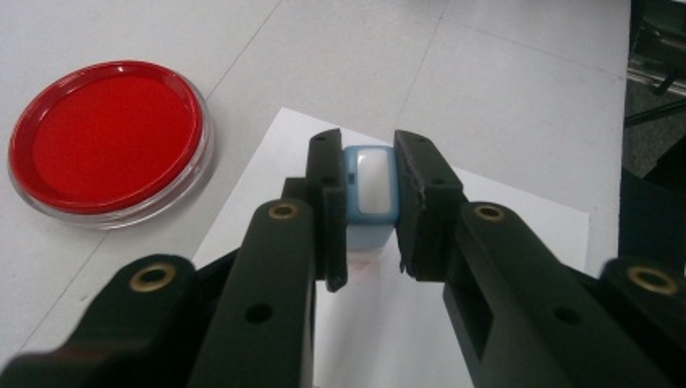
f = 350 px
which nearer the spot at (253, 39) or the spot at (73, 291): The spot at (73, 291).
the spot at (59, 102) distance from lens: 15.4 cm.
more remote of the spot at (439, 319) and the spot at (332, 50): The spot at (332, 50).
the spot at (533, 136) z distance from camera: 17.4 cm.
